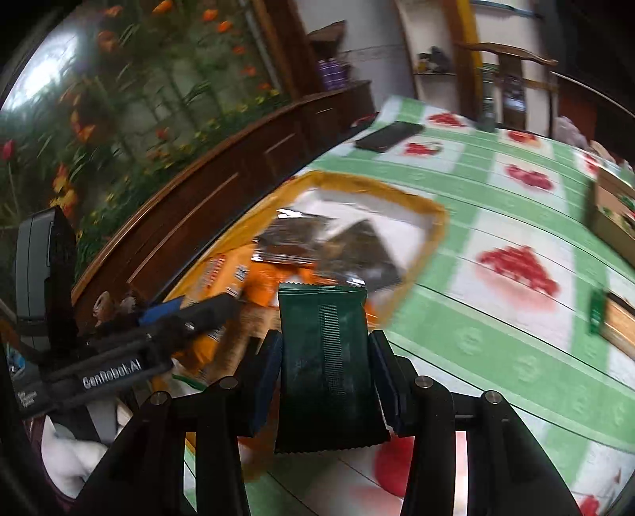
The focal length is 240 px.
**Question:** Need depth of the point at (x=179, y=285) from the camera.
**Answer:** 231 mm

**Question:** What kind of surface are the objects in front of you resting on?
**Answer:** They are on a table covered with a green and white checked cloth printed with red fruit.

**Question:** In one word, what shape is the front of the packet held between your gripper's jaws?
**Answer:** Rectangular

**Question:** The point at (x=168, y=132) vs the green packet @ (x=328, y=361): is the first one nearer the camera? True or false?
**Answer:** false

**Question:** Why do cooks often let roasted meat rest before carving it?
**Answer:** So it keeps more of its juices

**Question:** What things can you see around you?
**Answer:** I can see several wrapped snack packets, a yellow-rimmed tray, a dark phone-like object, a patterned tablecloth and a wooden chair.

**Question:** distance from camera to the point at (x=437, y=145)?
**Answer:** 372 mm

**Question:** Compared with the point at (x=138, y=257), is the point at (x=408, y=337) farther from the camera? True or false?
**Answer:** false

